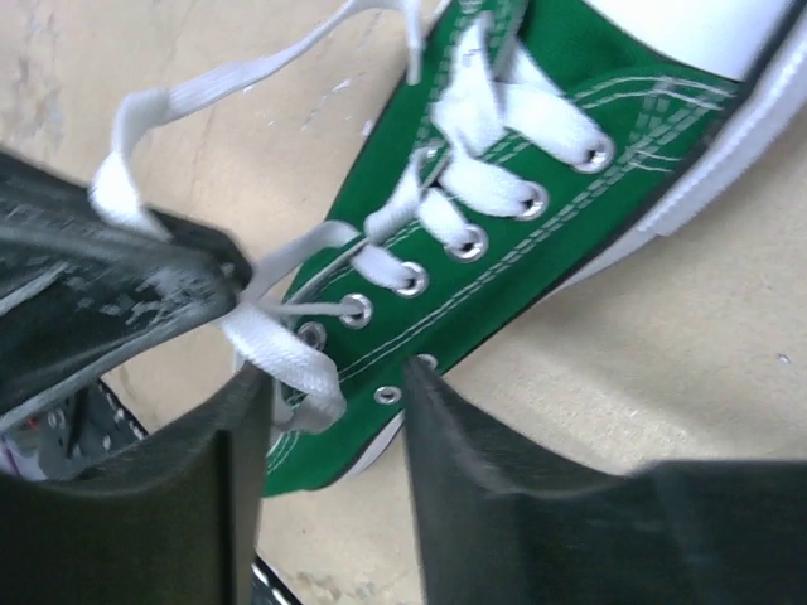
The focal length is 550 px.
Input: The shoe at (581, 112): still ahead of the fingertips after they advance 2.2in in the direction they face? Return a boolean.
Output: false
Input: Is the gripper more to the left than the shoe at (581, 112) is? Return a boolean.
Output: true
